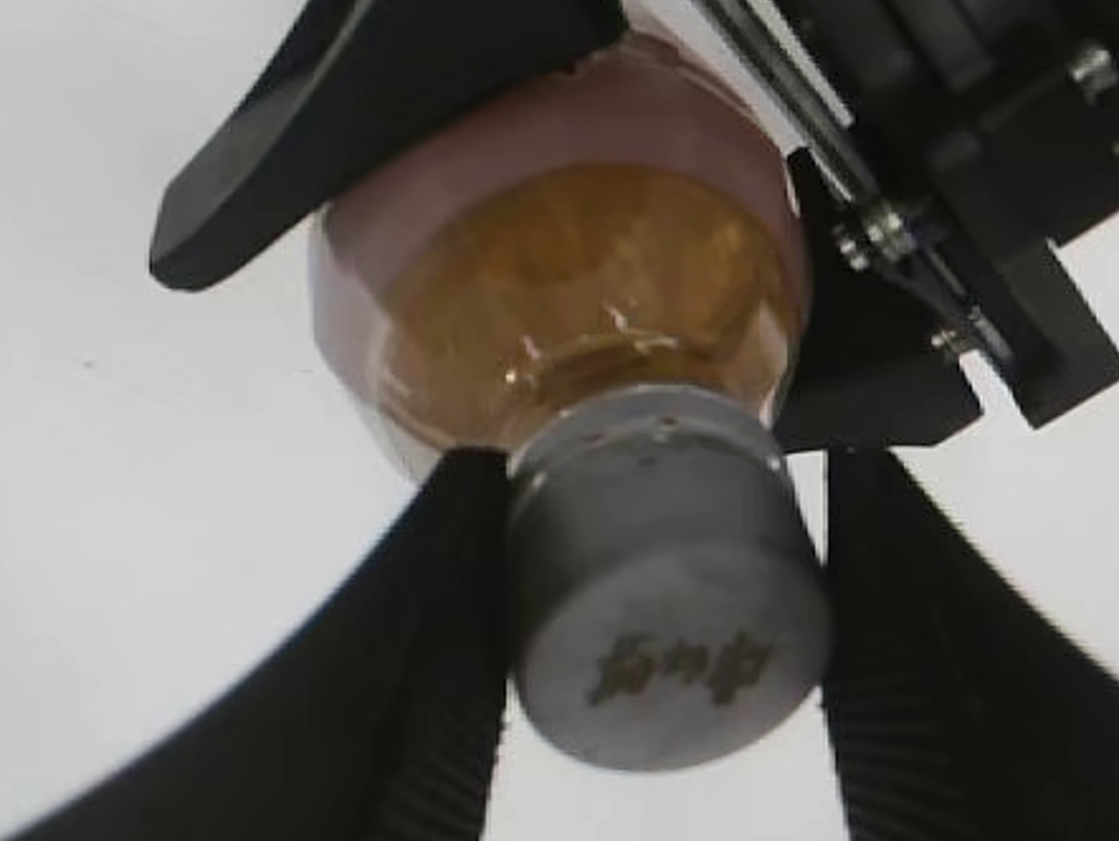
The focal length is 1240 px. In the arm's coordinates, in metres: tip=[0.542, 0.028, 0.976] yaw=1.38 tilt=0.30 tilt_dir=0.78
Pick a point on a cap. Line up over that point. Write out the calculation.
Cap: pixel (669, 599)
Spot straight below the gripper: (672, 549)
Error right in the image ≈ -0.004 m
Error up in the image ≈ 0.009 m (measured in the arm's xy plane; from this camera angle, the point appears below the landing spot)
Image right, in the arm's axes = (cos(yaw), sin(yaw)) = (cos(1.38), sin(1.38)) = (0.190, 0.982)
Image up, in the arm's axes = (-sin(yaw), cos(yaw)) = (-0.982, 0.190)
Move = error right × image right + error up × image up = -0.004 × (0.190, 0.982) + 0.009 × (-0.982, 0.190) = (-0.010, -0.002) m
New position = tip + move = (0.542, 0.028) + (-0.010, -0.002) = (0.532, 0.026) m
Length of the move = √((-0.010)² + (-0.002)²) = 0.010 m
Lined up to begin with (within 0.02 m)? 0.010 < 0.02, so yes
